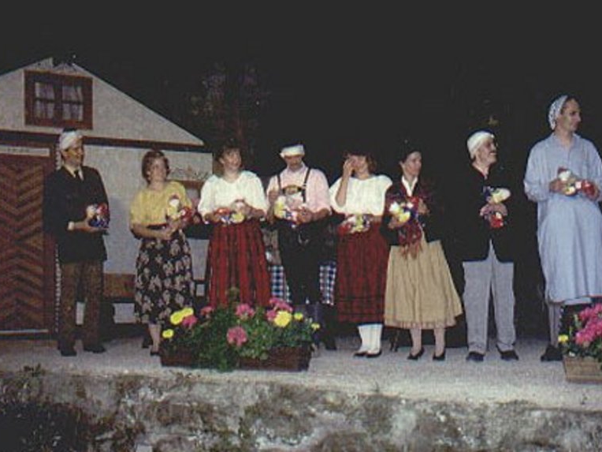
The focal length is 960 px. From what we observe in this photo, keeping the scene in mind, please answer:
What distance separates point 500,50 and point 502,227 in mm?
4147

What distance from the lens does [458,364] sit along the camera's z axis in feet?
24.0

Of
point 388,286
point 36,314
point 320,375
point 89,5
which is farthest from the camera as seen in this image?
point 89,5

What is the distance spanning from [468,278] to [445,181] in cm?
83

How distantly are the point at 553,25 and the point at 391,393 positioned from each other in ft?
20.5

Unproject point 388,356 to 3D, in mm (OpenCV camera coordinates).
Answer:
(757, 1127, 8247)

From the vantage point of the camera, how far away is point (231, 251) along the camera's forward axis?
27.5ft

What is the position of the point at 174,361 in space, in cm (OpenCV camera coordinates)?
(-95, 102, 720)

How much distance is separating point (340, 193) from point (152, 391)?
268cm

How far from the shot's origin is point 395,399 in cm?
560

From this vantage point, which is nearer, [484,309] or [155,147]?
[484,309]

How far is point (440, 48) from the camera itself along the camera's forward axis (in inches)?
469

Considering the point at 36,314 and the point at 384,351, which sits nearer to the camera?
the point at 384,351

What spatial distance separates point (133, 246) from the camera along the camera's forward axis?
14.2 m

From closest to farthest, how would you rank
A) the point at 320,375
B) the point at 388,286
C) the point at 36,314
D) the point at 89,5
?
the point at 320,375 → the point at 388,286 → the point at 36,314 → the point at 89,5

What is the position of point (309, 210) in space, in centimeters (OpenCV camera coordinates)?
(7, -14, 854)

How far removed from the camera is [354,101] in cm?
1392

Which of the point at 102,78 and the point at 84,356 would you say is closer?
the point at 84,356

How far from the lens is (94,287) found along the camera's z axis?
29.7 feet

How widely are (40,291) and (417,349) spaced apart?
705 centimetres

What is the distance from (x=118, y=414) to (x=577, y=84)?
6.39m

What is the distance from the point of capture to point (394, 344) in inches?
352

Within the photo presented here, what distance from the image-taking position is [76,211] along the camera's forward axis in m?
8.91
